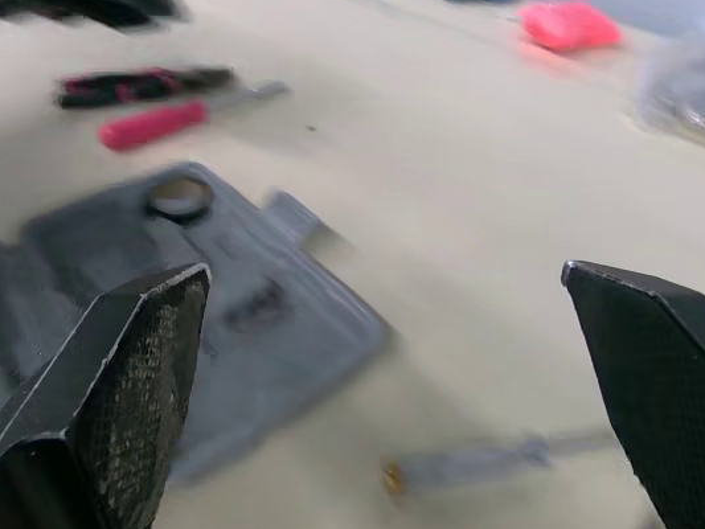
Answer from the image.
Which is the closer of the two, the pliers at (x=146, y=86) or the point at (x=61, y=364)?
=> Comparing how far the pliers at (x=146, y=86) and the point at (x=61, y=364) are from the camera, the nearer is the point at (x=61, y=364).
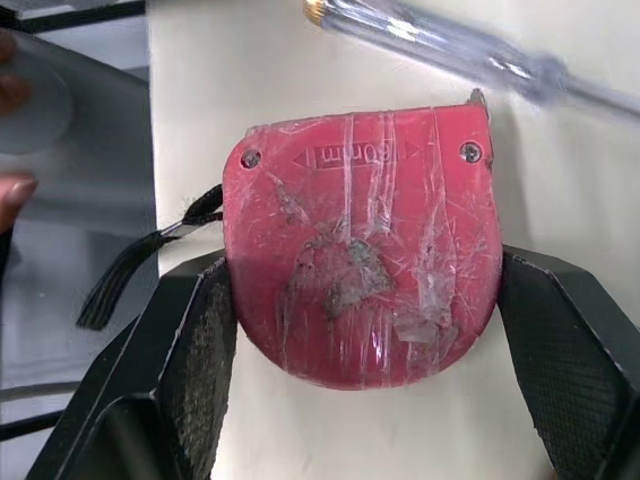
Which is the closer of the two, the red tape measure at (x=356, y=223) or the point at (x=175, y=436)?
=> Comparing how far the red tape measure at (x=356, y=223) and the point at (x=175, y=436) are from the camera, the nearer is the point at (x=175, y=436).
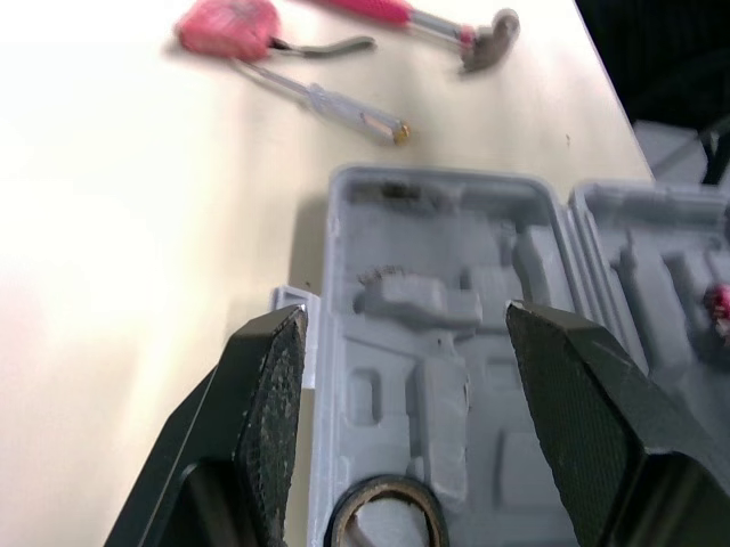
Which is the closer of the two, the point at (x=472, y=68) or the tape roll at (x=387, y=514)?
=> Comparing how far the point at (x=472, y=68) and the tape roll at (x=387, y=514) are from the camera, the nearer is the tape roll at (x=387, y=514).
